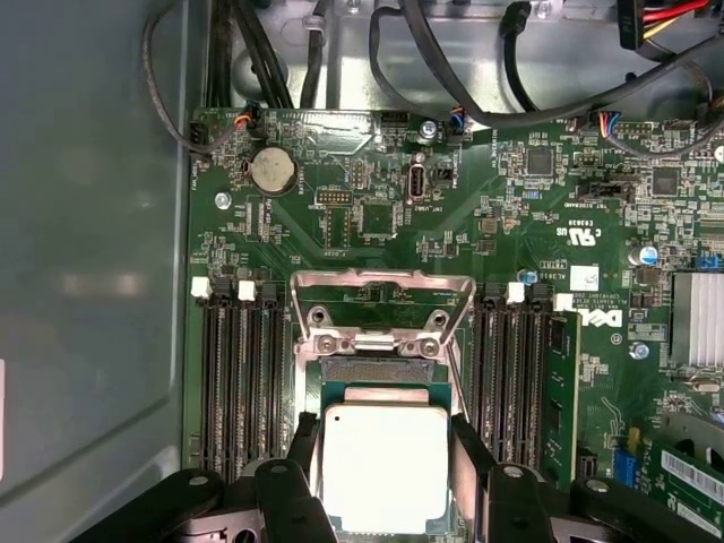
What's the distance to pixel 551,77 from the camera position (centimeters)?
Its depth is about 22.0 cm.
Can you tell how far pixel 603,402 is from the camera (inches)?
I'd estimate 8.2 in.
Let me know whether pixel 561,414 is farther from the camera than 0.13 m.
Yep
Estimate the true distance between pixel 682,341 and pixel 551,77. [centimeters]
~13.9 cm
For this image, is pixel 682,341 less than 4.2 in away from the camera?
Nope
